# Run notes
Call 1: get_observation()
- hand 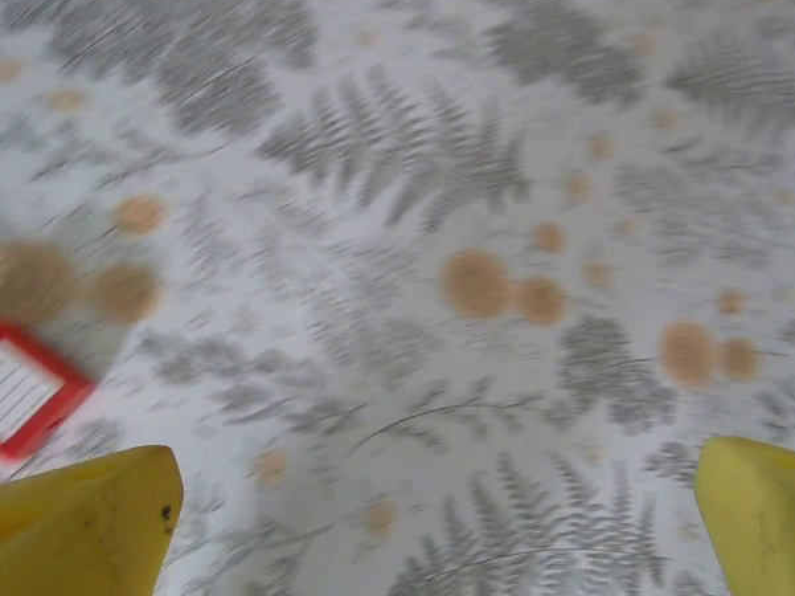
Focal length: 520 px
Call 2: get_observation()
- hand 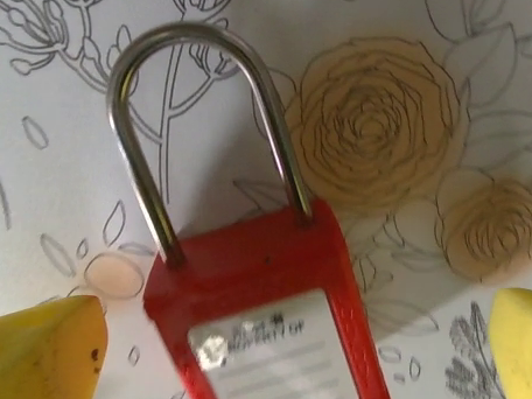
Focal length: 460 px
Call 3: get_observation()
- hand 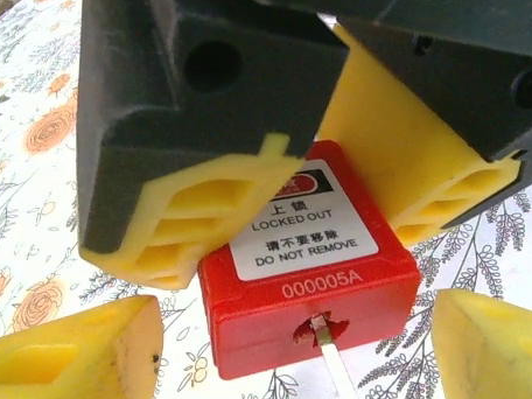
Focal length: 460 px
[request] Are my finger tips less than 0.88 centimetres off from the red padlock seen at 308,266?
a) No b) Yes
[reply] a
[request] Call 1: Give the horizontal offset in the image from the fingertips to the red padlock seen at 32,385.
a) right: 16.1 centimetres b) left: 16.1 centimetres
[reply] b
